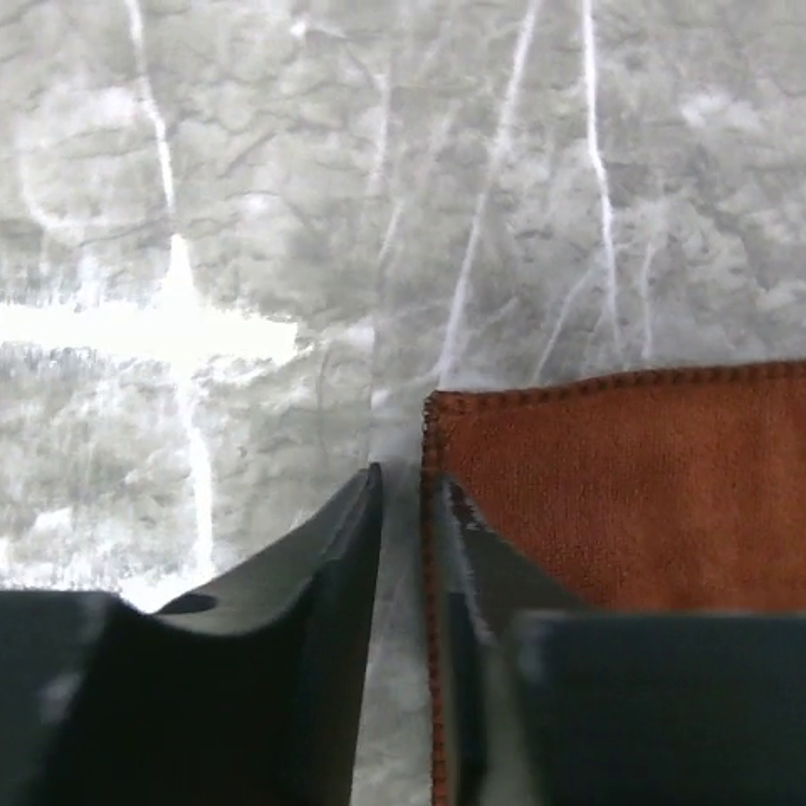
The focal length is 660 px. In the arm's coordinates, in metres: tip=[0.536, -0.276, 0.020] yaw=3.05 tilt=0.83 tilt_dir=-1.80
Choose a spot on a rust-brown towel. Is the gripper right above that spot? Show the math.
Rust-brown towel: pixel (796, 486)
Spot straight below the gripper: (402, 481)
Gap right in the picture ≈ 0.097 m
Gap up in the picture ≈ -0.002 m
Picture right, in the arm's axes = (cos(yaw), sin(yaw)) = (cos(3.05), sin(3.05)) = (-0.996, 0.091)
Picture up, in the arm's axes = (-sin(yaw), cos(yaw)) = (-0.091, -0.996)
Move = gap right · picture right + gap up · picture up = 0.097 · (-0.996, 0.091) + (-0.002) · (-0.091, -0.996) = (-0.096, 0.011) m
Target = tip + move = (0.536, -0.276) + (-0.096, 0.011) = (0.440, -0.265) m
Distance to move = √((-0.096)² + 0.011²) = 0.097 m
Lined up (within 0.02 m)? 0.097 ≥ 0.02, so no
